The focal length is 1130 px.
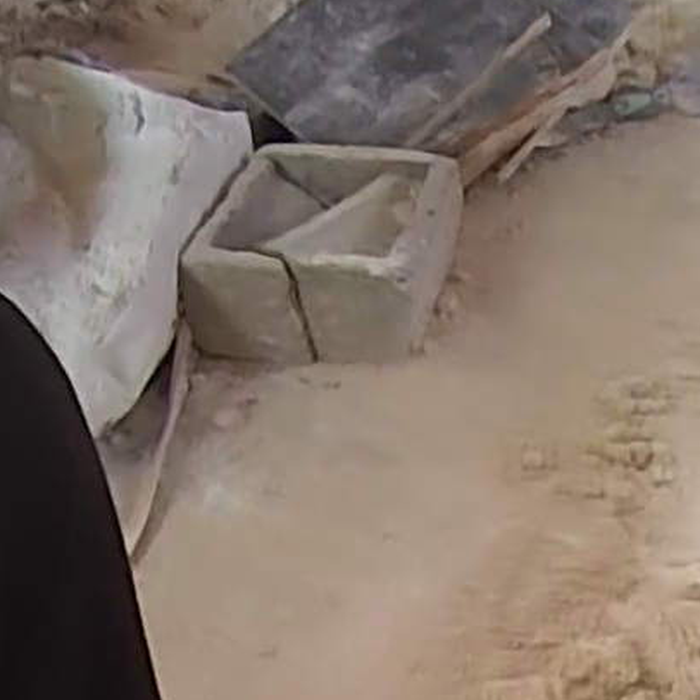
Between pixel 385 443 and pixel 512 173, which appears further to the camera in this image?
pixel 512 173

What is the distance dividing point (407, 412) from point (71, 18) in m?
0.737

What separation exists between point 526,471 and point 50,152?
1.705 feet

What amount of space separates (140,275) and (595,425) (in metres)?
0.369

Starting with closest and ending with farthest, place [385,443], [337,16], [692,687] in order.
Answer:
[692,687]
[385,443]
[337,16]

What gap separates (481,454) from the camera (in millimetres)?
855

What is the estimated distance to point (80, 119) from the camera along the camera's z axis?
3.380 ft

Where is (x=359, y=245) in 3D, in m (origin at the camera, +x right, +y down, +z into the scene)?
(0.008, -0.084, 0.912)

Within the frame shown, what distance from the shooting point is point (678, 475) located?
80.3cm

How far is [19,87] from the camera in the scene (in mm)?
1059

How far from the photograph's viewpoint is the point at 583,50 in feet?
3.553

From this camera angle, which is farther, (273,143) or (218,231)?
(273,143)

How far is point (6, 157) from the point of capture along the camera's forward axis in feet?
3.395

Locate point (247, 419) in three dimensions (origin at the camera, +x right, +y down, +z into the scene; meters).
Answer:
(-0.081, 0.056, 0.902)

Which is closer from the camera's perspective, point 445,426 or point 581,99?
point 445,426

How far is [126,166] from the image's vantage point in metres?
0.975

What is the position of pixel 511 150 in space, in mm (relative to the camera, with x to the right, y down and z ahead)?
(155, -191, 1089)

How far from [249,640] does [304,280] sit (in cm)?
28.2

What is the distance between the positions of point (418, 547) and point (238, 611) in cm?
13.4

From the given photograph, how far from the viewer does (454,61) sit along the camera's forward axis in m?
1.062

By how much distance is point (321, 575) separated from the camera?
2.574 ft

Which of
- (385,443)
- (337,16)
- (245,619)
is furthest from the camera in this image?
(337,16)

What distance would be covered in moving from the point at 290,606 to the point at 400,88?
50.9 centimetres
